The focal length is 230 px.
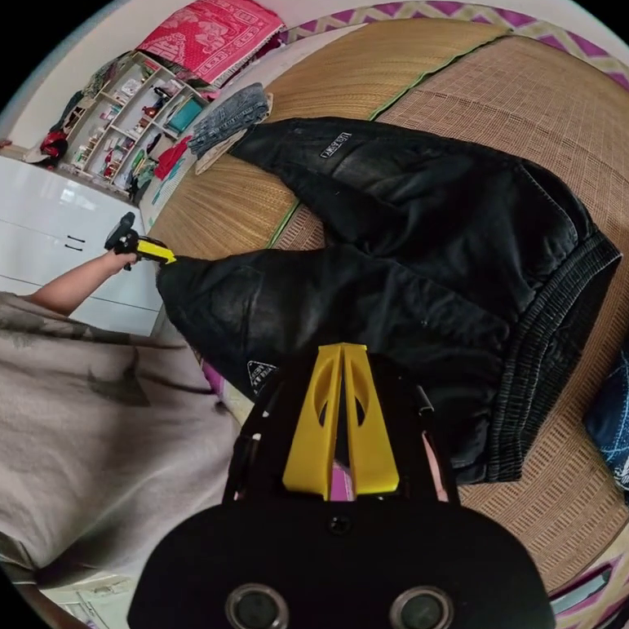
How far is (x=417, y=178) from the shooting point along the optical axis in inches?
12.16

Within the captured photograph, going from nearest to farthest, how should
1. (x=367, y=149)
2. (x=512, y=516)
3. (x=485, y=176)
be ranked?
(x=512, y=516)
(x=485, y=176)
(x=367, y=149)

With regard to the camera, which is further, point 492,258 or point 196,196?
point 196,196

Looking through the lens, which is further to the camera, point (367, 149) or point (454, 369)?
point (367, 149)

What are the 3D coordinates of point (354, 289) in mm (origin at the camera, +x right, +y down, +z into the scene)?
(55, -36, 320)

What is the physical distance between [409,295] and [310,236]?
209 millimetres

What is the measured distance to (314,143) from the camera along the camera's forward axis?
0.462m

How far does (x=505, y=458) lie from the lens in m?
0.172

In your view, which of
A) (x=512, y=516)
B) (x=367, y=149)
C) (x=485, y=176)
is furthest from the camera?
(x=367, y=149)

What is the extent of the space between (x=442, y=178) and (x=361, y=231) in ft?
0.506

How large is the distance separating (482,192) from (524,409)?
29.4cm

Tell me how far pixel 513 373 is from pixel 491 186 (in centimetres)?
26.0

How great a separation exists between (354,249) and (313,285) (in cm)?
8.1

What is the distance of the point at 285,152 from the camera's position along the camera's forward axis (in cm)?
50.1

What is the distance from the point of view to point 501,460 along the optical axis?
17.5 centimetres

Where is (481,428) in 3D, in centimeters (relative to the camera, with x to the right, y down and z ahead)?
(19.4, 12.9, 19.9)

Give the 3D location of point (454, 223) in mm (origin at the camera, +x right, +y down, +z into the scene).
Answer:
(183, -131, 264)

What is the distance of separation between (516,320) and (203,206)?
84.4cm

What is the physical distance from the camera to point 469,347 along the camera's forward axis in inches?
9.04

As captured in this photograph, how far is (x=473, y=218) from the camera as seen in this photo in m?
0.250

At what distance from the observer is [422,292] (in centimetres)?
27.4

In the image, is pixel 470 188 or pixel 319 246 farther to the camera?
pixel 319 246

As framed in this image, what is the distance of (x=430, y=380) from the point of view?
246 millimetres
